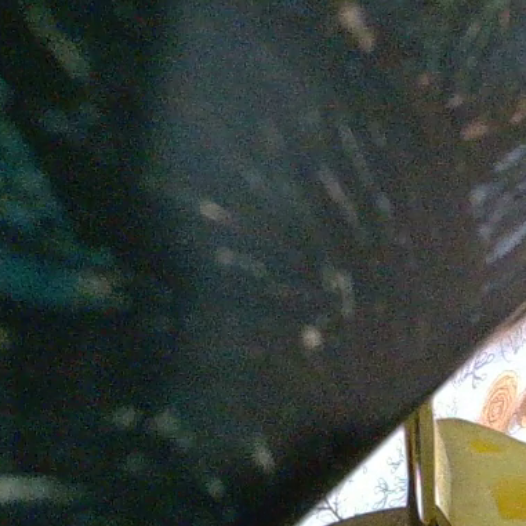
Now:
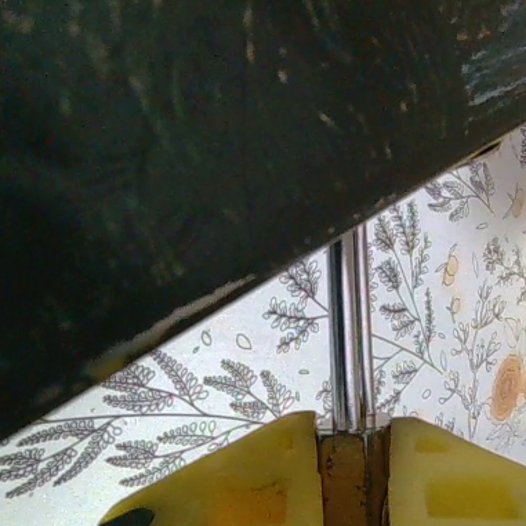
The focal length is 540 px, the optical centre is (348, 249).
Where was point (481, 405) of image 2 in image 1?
hidden
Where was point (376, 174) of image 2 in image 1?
moved
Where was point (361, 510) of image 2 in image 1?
moved
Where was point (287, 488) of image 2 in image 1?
on the gripper
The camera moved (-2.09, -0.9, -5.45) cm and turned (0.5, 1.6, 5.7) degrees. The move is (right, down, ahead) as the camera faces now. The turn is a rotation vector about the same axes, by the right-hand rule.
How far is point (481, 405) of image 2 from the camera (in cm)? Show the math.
Match in image 1: hidden, so can't triangulate
Estimated depth: about 28.3 cm
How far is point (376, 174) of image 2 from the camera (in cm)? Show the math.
Match in image 1: it moved, so can't triangulate
Estimated depth: about 5.7 cm
